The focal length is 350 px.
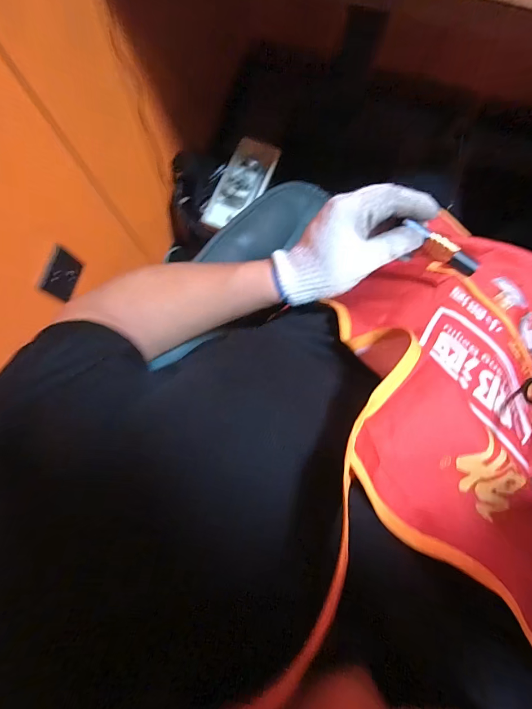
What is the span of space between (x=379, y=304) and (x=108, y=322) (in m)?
0.267

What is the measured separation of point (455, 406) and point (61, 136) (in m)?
0.621

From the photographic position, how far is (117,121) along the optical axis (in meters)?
0.598

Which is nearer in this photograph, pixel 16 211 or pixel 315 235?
pixel 315 235

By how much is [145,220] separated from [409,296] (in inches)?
25.10

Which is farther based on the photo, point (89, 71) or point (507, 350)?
point (89, 71)

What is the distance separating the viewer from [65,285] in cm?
60.5

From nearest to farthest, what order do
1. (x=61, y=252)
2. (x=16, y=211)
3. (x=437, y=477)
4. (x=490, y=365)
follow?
(x=437, y=477) → (x=490, y=365) → (x=16, y=211) → (x=61, y=252)

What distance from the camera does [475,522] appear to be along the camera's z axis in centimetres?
23.9

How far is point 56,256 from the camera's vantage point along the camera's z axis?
0.564 metres

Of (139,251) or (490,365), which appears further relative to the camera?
(139,251)

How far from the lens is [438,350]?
32.0 centimetres

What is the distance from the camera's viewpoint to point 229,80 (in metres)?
0.806

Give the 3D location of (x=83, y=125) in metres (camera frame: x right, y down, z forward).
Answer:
(-0.284, -0.357, 0.541)

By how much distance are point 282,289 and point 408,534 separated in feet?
0.764

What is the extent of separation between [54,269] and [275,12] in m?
0.751

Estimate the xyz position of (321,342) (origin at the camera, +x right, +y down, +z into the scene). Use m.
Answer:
(0.048, -0.010, 0.301)

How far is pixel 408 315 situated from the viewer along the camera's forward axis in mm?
341

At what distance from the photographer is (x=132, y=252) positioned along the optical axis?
30.40 inches

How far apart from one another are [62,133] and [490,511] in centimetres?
68.5

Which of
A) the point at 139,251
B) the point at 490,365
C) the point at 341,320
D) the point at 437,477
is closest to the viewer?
the point at 437,477

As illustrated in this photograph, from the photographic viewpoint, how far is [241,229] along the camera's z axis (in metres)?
0.488

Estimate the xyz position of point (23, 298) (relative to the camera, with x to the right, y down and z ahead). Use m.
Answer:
(-0.373, -0.086, 0.534)
